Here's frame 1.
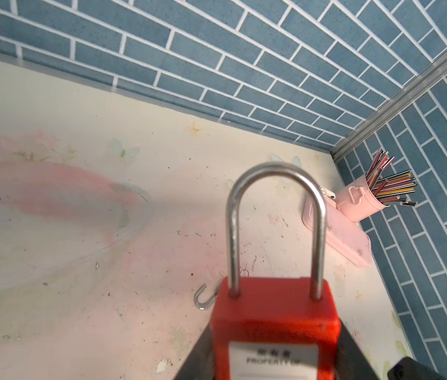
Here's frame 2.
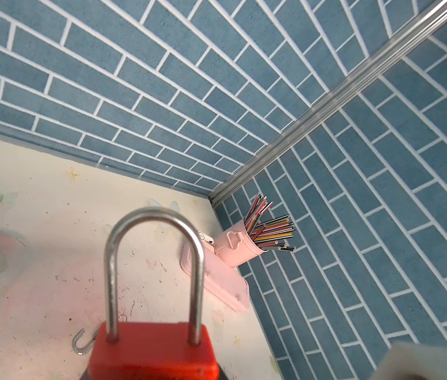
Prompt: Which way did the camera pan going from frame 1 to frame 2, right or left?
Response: right

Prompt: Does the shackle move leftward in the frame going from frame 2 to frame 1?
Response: no

